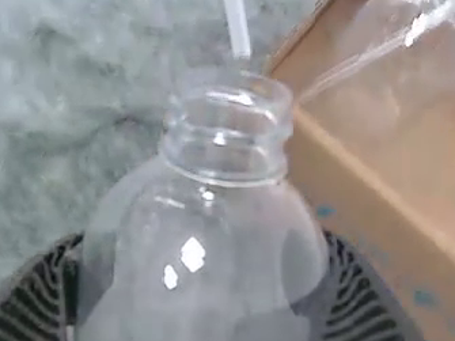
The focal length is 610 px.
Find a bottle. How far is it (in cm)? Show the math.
Position in the image: (204, 261)
Edge pixels: (83, 252), (325, 275)
Size in pixels = √((325 - 83)² + (275 - 252)²) = 243 px
True size ≈ 4.4 cm
Distance from the camera = focal length × true size / size in pixels = 610 × 4.4 / 243 = 11.0 cm
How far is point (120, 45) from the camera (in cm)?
23.8
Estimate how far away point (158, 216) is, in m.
0.103
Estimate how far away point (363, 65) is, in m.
0.196
